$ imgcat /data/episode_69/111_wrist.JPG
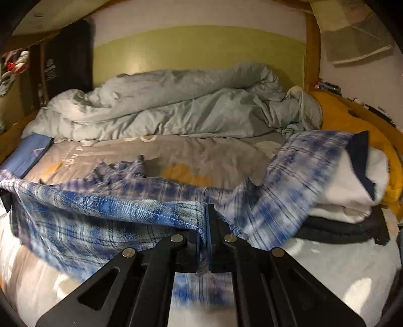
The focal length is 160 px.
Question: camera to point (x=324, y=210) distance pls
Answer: 210 millimeters

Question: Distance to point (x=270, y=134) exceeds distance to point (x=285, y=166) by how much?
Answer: 341 millimeters

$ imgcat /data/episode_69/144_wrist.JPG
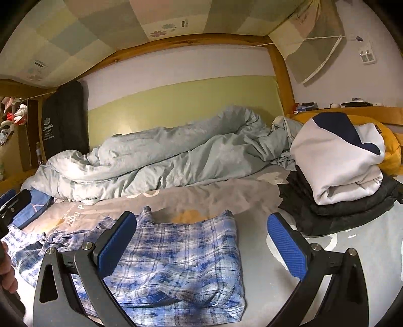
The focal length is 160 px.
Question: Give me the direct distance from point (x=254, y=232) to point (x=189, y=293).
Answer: 189 millimeters

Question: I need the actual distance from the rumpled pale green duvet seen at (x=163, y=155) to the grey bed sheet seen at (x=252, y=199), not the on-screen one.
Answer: 393 millimeters

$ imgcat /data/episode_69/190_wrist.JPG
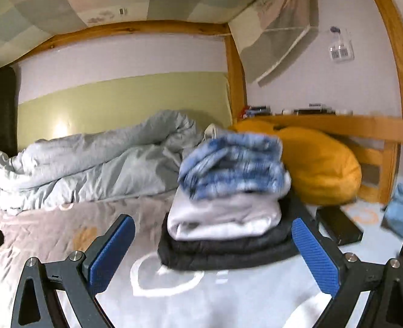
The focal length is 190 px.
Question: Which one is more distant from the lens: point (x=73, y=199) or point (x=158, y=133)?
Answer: point (x=158, y=133)

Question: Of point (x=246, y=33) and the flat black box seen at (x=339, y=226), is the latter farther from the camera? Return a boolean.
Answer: false

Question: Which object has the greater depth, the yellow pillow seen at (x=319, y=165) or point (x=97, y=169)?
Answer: point (x=97, y=169)

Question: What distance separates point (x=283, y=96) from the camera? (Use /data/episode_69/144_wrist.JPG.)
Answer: 978 millimeters

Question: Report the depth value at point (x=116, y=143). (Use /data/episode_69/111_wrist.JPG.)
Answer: 574 millimeters

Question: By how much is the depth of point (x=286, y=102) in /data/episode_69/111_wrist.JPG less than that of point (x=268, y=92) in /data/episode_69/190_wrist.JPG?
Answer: 357 millimeters

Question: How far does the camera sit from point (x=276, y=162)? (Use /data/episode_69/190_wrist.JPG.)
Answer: 254 millimeters

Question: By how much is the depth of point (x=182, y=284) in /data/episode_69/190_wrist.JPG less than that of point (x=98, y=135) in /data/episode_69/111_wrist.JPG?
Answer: 315 millimeters

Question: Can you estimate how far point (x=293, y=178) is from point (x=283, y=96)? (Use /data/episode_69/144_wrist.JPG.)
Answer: 958 millimeters

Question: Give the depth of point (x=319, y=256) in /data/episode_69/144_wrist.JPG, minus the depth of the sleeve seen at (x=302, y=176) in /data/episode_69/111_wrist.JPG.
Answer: -171 millimeters

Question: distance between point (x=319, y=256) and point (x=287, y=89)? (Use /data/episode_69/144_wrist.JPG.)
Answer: 1265 millimeters

